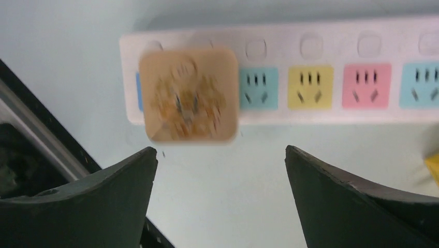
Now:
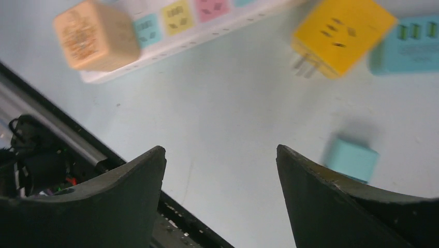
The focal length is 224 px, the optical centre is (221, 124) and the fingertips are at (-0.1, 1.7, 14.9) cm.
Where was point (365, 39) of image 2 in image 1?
out of view
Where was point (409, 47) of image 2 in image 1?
out of view
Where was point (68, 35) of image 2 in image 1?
[169, 93]
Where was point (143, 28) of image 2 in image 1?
[255, 83]
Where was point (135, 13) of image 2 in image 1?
[248, 56]
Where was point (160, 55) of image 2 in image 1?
[260, 123]
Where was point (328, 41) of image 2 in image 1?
out of view
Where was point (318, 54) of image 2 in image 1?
out of view
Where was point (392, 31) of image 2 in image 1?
out of view
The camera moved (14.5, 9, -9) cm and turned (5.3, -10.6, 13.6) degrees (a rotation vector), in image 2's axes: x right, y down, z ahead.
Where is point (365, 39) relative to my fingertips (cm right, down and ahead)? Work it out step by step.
In image 1: out of view, so can't triangulate
Depth by eye ≈ 18.5 cm
Right of the camera ≈ 12.1 cm
Down from the camera ≈ -7.2 cm
From the fingertips = (right, down, depth) − fingertips = (12.1, -7.2, 18.5) − (-0.1, 1.7, 14.9) = (12.2, -8.9, 3.6) cm
Is that point where the fingertips would close? no
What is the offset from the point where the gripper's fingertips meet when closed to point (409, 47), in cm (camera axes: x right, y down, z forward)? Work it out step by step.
In image 1: out of view, so can't triangulate
Depth by eye ≈ 20.0 cm
Right of the camera ≈ 17.0 cm
Down from the camera ≈ -7.1 cm
From the fingertips = (right, down, depth) − fingertips = (17.0, -7.1, 20.0) − (-0.1, 1.7, 14.9) = (17.1, -8.8, 5.1) cm
Is that point where the fingertips would close? no
